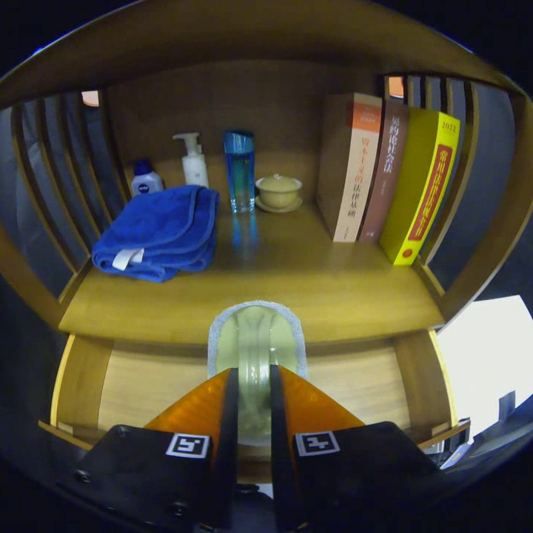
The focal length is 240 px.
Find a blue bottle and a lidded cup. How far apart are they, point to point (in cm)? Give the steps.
Blue bottle: pixel (239, 170), depth ≈ 38.8 cm
Lidded cup: pixel (278, 192), depth ≈ 39.2 cm
Difference across the image ≈ 8.2 cm
Depth difference = 39.2 - 38.8 = 0.4 cm
Total distance = √(difference across the image² + depth difference²) = √(8.2² + 0.4²) = 8.2 cm
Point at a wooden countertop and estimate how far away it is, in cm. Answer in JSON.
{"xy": [333, 292], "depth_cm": 29.9}
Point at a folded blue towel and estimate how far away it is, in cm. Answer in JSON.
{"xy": [159, 231], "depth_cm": 31.0}
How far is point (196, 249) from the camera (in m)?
0.32
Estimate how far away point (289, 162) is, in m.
0.42
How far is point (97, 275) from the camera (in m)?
0.33
